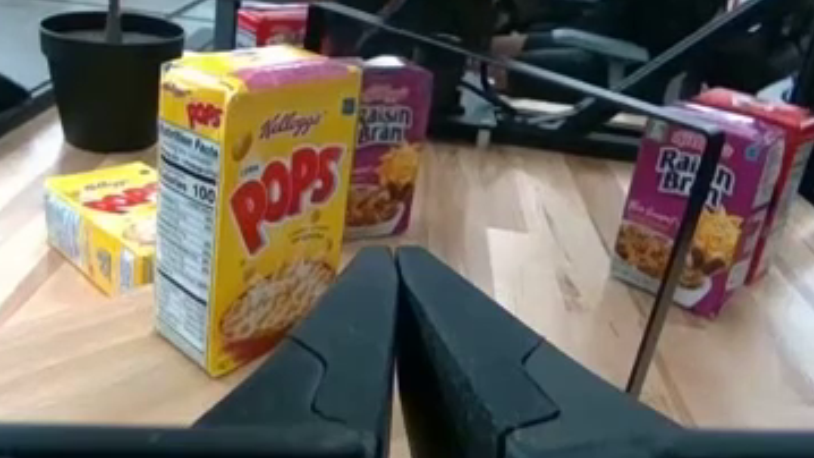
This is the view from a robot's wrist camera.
From the purple box at (744, 182), is the gripper toward the right or left edge of the image?
left
in the photo, does the purple box at (744, 182) have to go down or up to get to the yellow cereal box at (255, 109)?
up
Gripper needs clearance from the yellow cereal box at (255, 109). Right or left?
right
